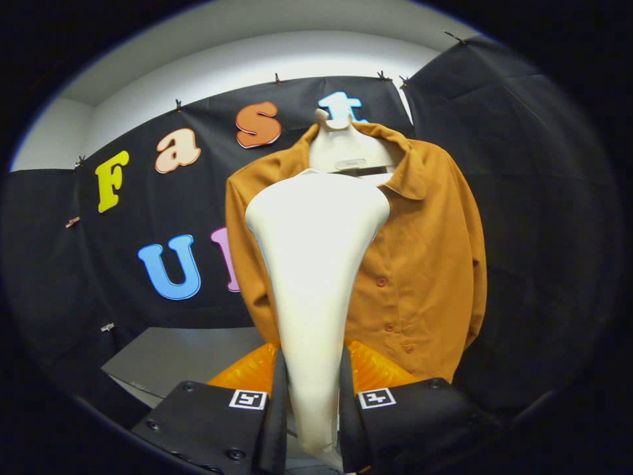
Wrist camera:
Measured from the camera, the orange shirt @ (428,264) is 30.5 centimetres away.
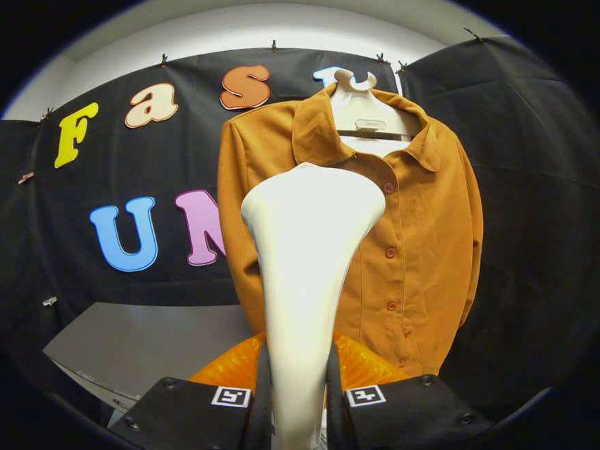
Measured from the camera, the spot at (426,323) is 30.5 centimetres away.
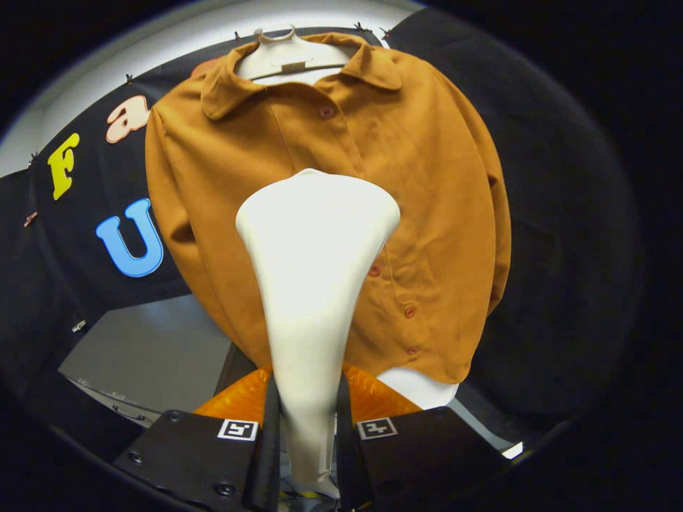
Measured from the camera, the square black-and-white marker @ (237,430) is 5.2 centimetres away.
